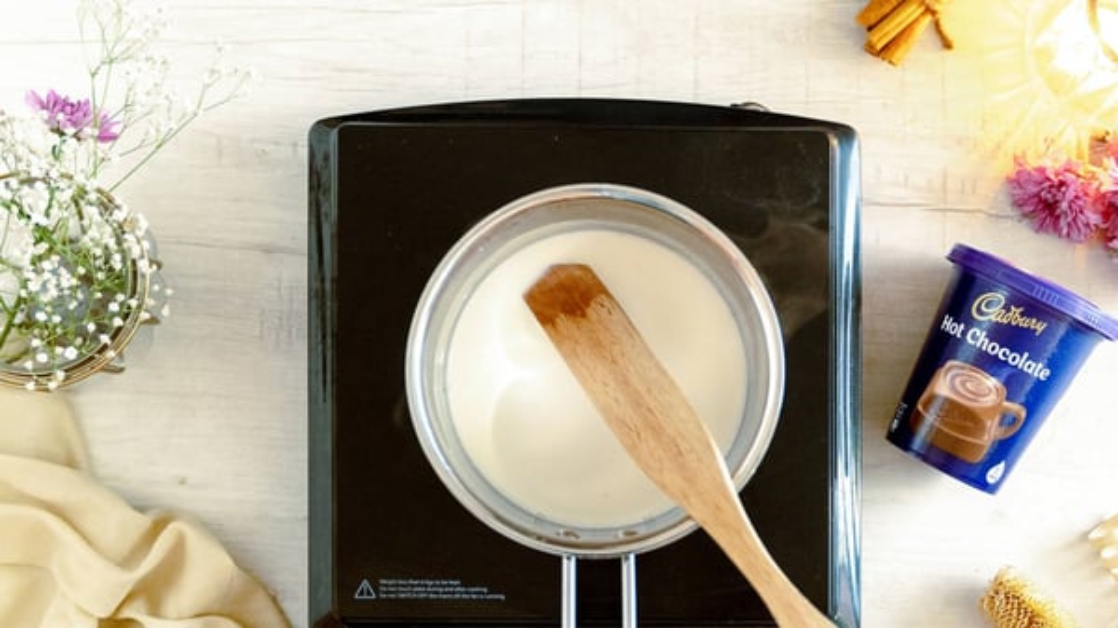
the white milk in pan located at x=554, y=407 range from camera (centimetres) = 101.3
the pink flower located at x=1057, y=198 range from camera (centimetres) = 110.6
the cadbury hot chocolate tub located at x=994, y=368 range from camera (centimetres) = 105.8
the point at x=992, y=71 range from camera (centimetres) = 113.5
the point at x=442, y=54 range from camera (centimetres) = 113.2
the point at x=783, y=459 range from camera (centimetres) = 103.2
